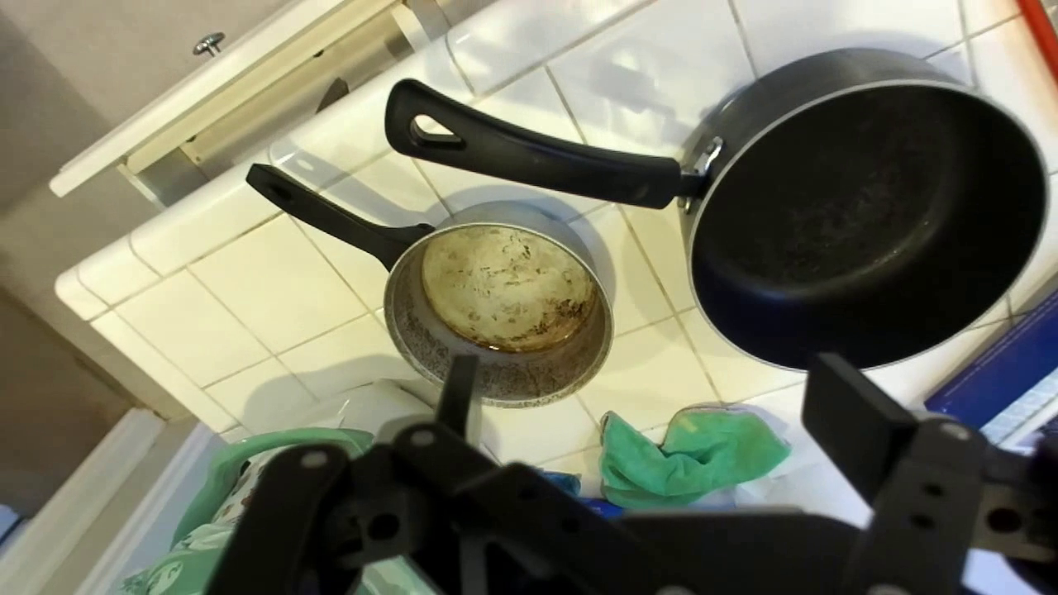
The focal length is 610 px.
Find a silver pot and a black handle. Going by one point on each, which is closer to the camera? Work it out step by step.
Silver pot: at (498, 298), depth ≈ 49.2 cm
Black handle: at (380, 240), depth ≈ 43.4 cm
Comparison: 43.4 < 49.2
Closer to the camera: black handle
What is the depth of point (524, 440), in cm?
59.2
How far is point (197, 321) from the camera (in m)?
0.54
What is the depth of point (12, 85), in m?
1.45
